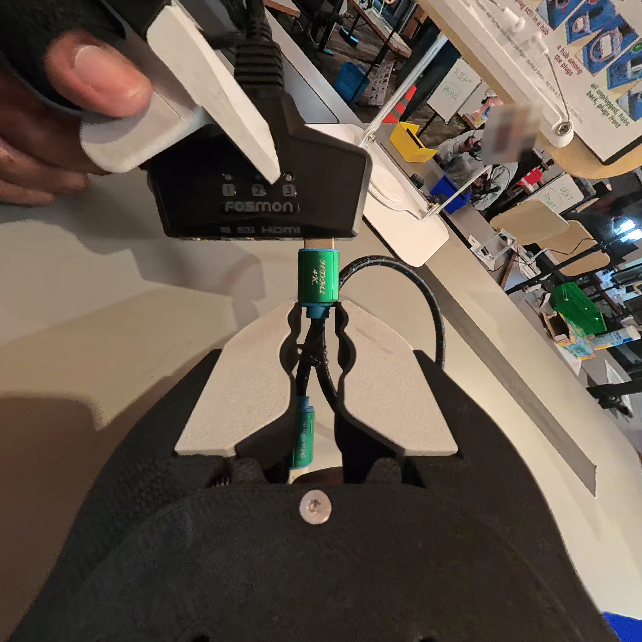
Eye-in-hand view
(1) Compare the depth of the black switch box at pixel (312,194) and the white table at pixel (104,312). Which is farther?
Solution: The white table.
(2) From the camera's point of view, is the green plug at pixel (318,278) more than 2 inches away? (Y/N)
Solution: Y.
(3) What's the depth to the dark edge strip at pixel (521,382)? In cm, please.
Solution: 33.8 centimetres.
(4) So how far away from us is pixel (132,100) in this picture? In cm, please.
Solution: 9.3 centimetres.
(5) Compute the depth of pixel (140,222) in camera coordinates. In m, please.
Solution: 0.177 metres.
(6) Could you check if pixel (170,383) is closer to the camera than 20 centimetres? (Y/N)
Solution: Y.
